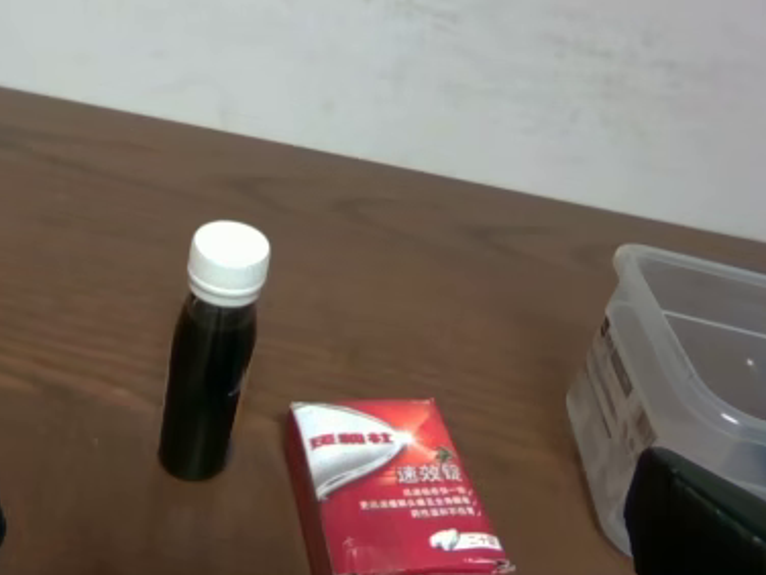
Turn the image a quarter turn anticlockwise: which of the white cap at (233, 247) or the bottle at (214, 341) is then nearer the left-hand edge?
the white cap
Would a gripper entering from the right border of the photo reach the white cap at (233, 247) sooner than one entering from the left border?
no
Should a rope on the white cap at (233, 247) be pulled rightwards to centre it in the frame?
yes
